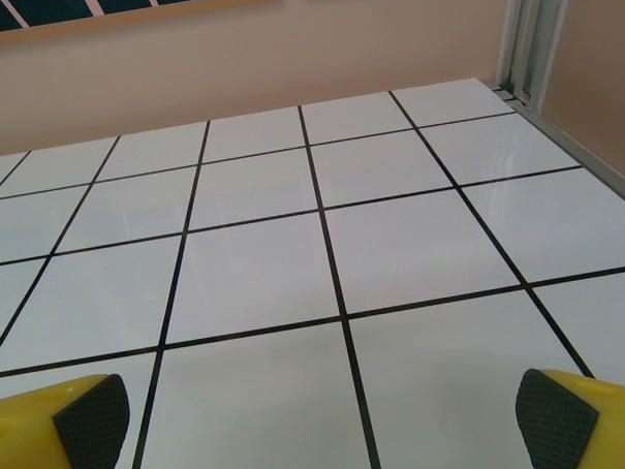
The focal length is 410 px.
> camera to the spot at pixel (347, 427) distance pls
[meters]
Maybe 0.174 meters.
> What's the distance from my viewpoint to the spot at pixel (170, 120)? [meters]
Maybe 0.463 meters.
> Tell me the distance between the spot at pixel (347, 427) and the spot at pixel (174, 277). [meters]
Just about 0.148 meters.
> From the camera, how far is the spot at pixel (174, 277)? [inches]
Estimated at 10.3 inches.
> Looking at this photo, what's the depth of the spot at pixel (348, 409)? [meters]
It's about 0.180 meters away.
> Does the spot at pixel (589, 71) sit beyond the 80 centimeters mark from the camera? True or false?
False.
